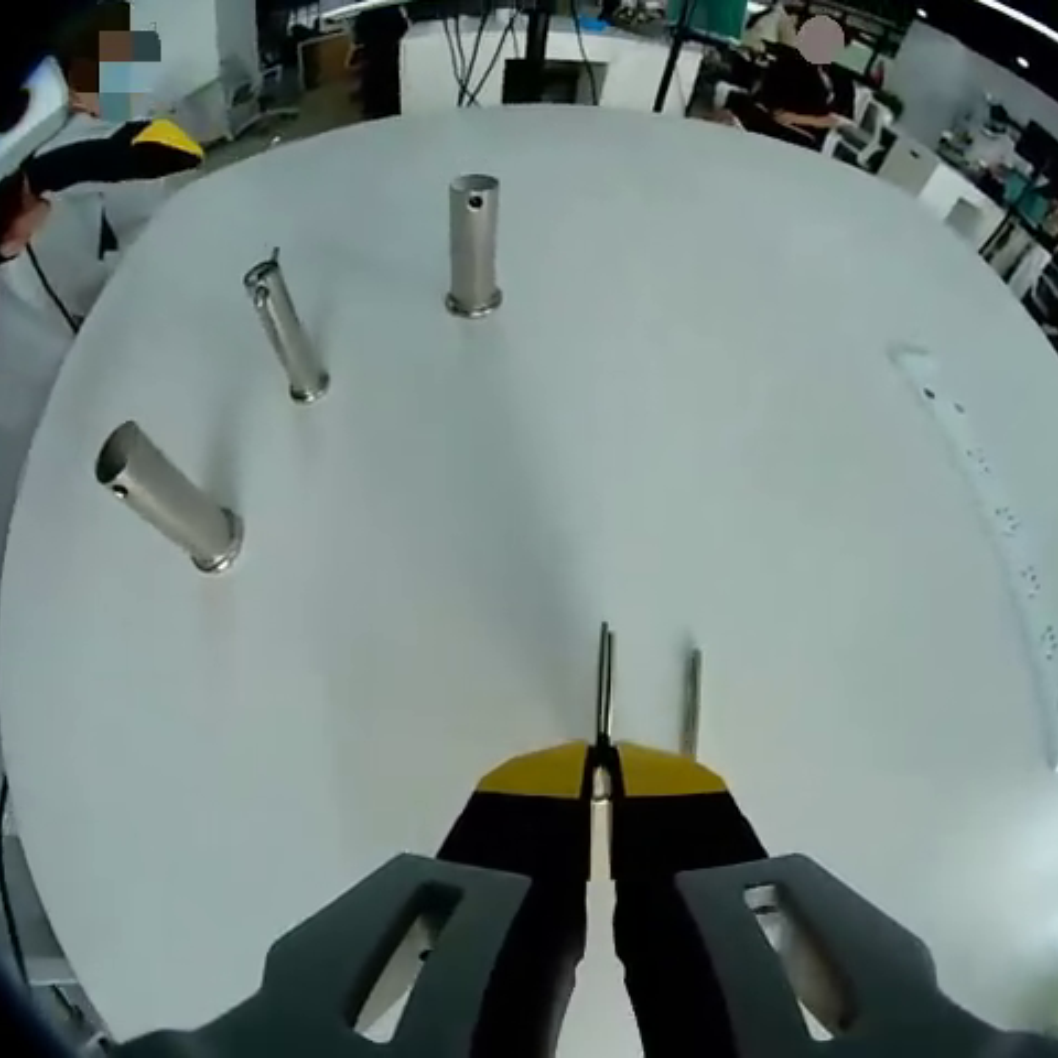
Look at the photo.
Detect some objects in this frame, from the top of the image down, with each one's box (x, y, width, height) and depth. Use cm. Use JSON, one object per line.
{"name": "metal cylinder", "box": [445, 174, 58, 143], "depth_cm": 18.1}
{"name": "metal cylinder", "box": [245, 249, 86, 154], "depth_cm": 15.4}

